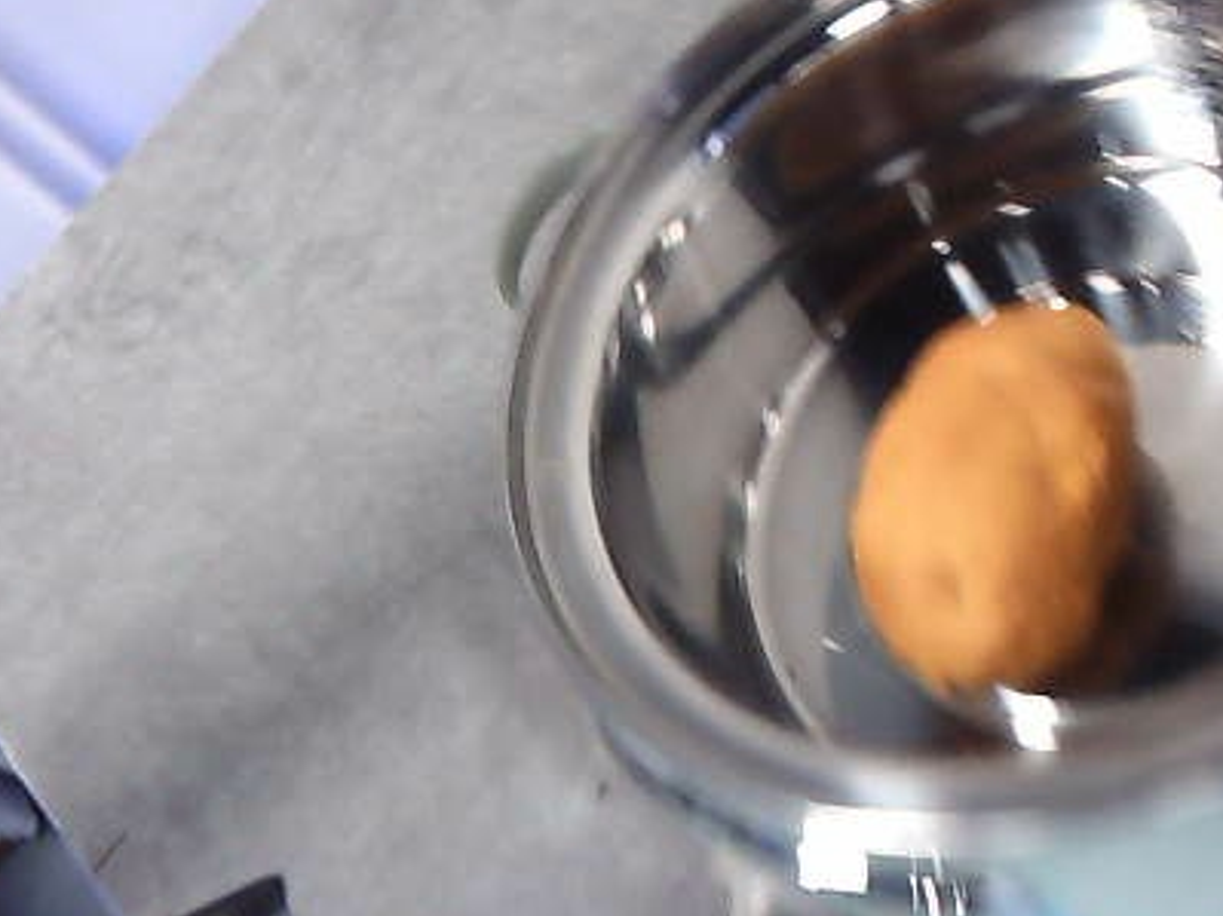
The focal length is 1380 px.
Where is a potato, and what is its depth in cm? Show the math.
Position in the image: (997, 497)
Edge pixels: (996, 314), (996, 687)
Size in the image = 687 - 314 = 373 px
Actual size ≈ 8.8 cm
Distance = focal length · actual size / size in the image = 1380 · 8.8 / 373 = 32.6 cm
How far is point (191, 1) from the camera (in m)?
1.222
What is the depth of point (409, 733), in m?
0.480
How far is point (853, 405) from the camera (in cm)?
38.5
